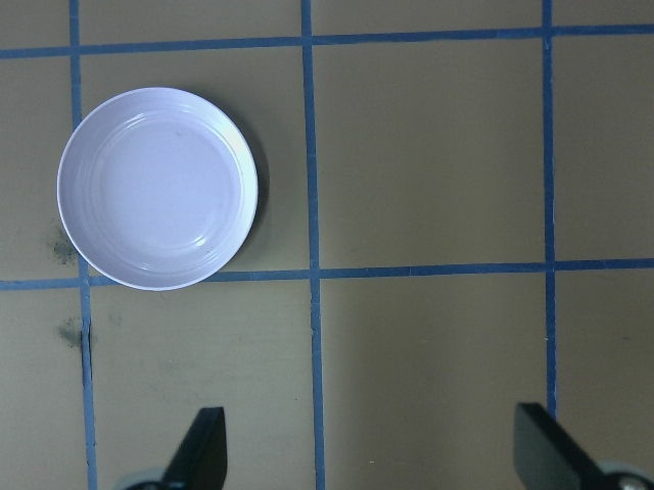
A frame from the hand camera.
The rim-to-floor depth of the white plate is 2 cm.
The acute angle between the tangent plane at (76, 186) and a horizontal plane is 37 degrees.
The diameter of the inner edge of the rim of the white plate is 19 cm.
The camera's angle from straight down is 2 degrees.
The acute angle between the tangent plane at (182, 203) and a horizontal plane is 1 degree.
